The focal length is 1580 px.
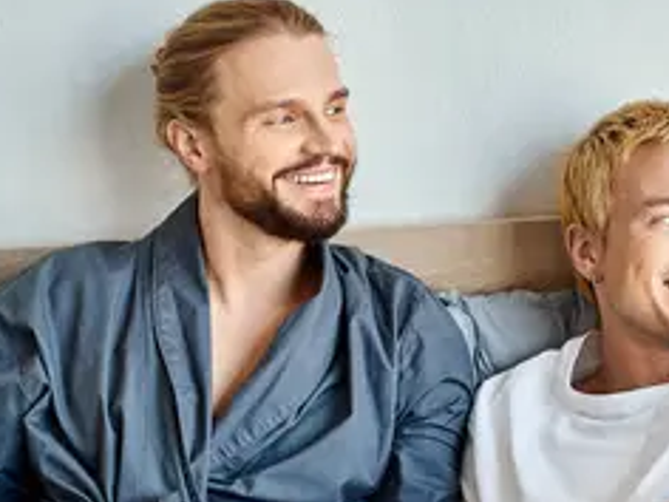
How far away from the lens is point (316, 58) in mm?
1727

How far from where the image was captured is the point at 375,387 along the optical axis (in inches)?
69.1

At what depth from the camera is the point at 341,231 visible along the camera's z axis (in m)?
1.91

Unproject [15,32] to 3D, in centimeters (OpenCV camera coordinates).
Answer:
(-37, -25, 191)

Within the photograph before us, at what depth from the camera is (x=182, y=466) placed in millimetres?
1721

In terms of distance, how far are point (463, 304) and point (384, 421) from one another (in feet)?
0.69

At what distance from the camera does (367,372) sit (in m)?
1.75

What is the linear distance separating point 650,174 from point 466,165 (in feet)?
1.08

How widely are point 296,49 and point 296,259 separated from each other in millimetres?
240

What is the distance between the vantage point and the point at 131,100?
1.93 metres

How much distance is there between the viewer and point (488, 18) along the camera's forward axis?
1882mm

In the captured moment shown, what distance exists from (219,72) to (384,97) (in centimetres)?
27

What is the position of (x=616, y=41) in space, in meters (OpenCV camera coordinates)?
(0.34, -0.25, 1.89)

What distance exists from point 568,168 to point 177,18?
19.5 inches

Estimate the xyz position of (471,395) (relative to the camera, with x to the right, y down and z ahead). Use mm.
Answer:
(157, 166, 1806)

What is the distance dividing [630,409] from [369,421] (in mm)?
288

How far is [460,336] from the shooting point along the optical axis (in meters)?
1.81

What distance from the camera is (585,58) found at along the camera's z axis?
190 cm
